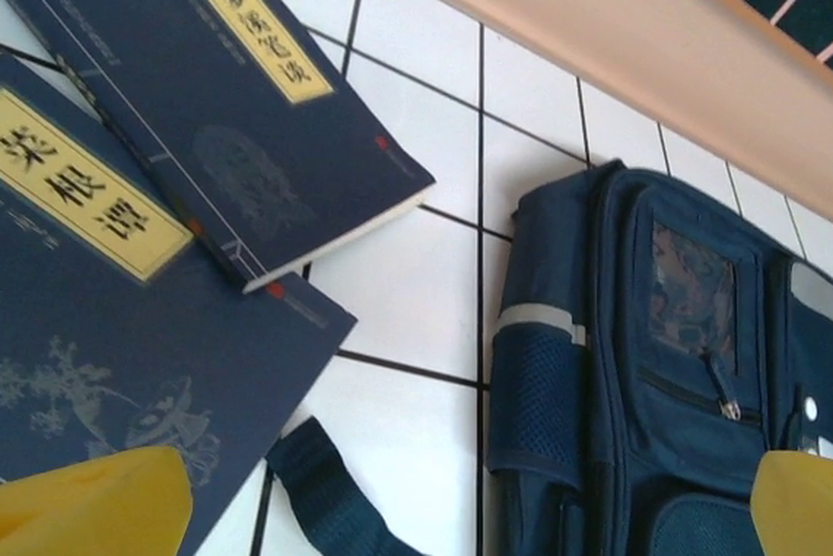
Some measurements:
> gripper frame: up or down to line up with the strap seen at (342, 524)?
Down
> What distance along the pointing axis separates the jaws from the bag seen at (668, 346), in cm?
About 20.0 cm
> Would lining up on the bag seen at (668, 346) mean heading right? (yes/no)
Yes
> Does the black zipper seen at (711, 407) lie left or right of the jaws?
Right
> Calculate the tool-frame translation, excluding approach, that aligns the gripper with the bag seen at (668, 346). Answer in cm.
11.2 cm to the right and 11.1 cm down
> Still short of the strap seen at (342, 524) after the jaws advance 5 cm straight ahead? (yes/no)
Yes
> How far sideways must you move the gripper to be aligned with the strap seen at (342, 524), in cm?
4.7 cm to the left
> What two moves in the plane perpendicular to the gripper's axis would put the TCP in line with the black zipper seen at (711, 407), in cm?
13.6 cm to the right and 14.1 cm down
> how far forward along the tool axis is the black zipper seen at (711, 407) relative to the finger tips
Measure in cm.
About 18.4 cm
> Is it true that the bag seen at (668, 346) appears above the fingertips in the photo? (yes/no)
Yes
